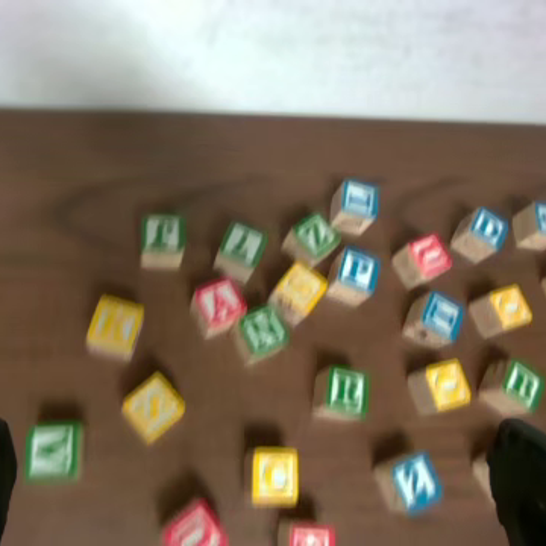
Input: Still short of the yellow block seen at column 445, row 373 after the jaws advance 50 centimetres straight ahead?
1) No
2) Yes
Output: 1) No
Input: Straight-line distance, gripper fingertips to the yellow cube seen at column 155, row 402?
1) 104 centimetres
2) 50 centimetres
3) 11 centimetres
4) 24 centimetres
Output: 4) 24 centimetres
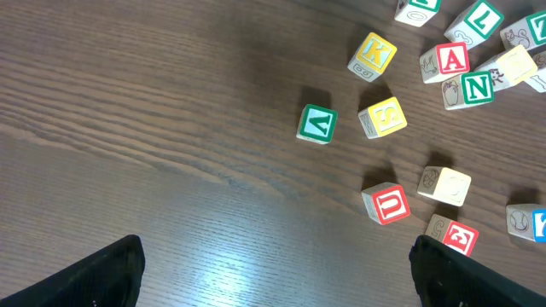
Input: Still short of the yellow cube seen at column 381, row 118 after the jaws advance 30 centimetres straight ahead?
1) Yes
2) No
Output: 2) No
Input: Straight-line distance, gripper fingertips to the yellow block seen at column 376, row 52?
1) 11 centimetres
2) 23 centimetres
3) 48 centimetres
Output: 2) 23 centimetres
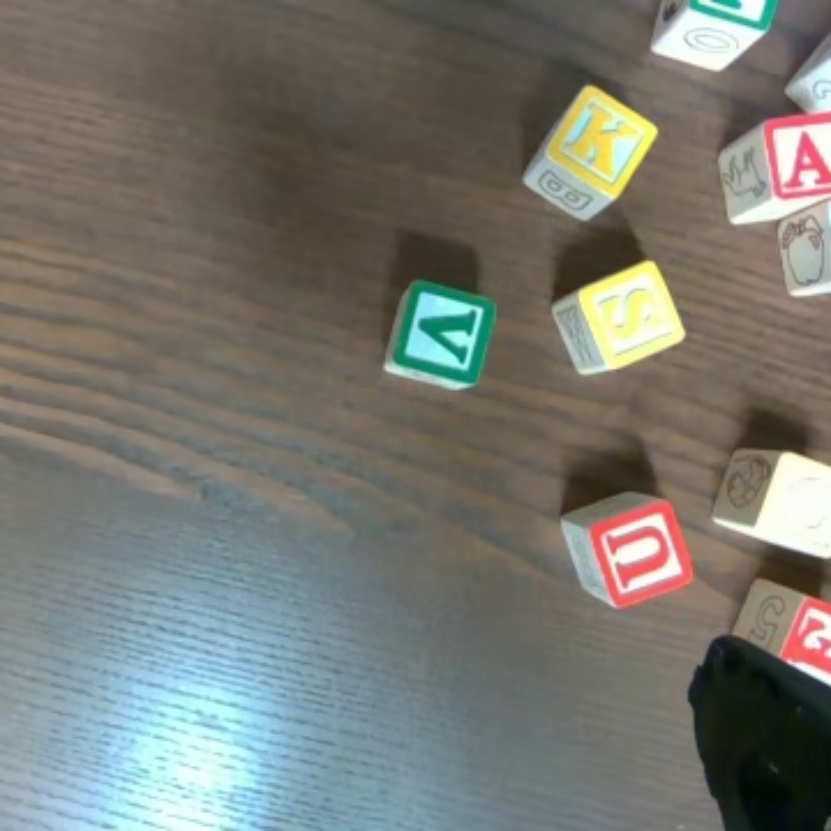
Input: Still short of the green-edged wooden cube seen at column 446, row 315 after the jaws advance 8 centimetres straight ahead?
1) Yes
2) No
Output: 1) Yes
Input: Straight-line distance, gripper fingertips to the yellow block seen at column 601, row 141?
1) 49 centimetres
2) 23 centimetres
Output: 2) 23 centimetres
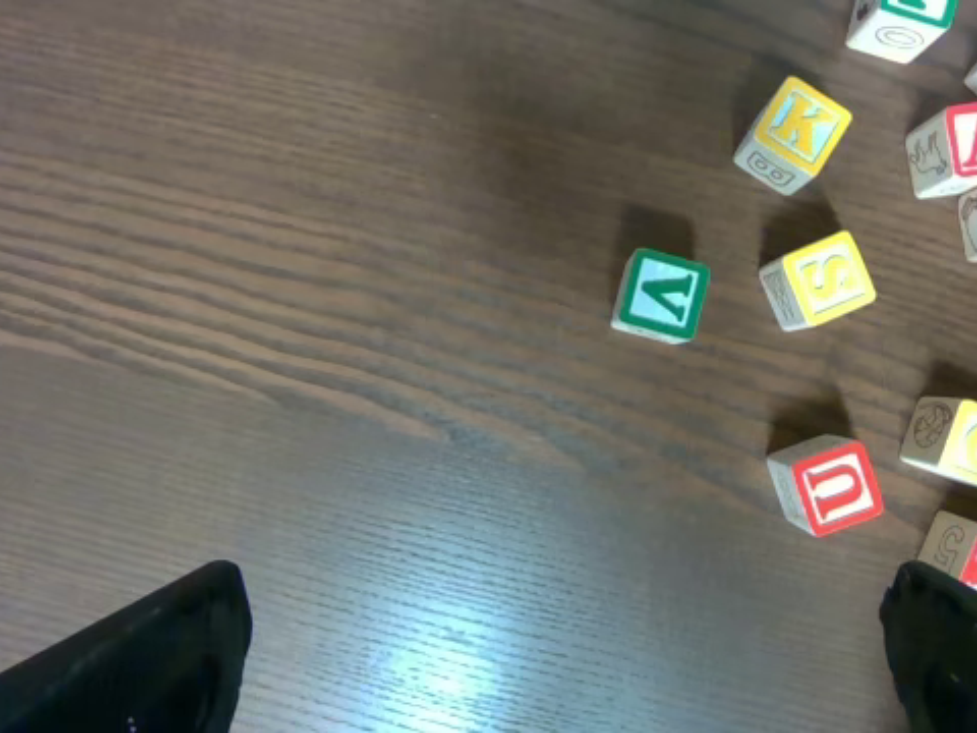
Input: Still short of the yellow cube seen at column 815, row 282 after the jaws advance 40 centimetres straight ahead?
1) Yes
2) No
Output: 2) No
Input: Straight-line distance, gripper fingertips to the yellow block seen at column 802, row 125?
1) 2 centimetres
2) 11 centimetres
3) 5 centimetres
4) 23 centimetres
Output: 4) 23 centimetres
